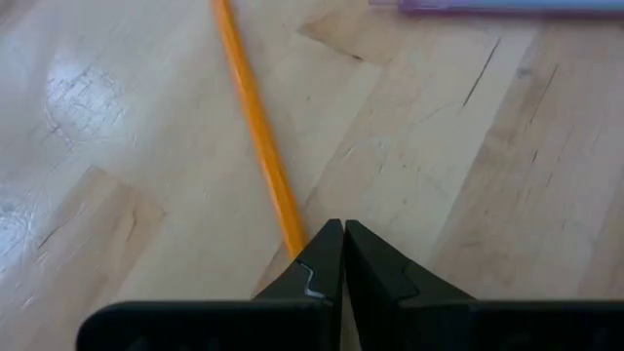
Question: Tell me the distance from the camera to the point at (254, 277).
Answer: ~110 millimeters

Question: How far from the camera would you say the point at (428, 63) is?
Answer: ~126 millimeters

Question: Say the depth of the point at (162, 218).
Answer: ~120 millimeters

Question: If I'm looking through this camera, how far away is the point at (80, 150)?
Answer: ~132 millimeters

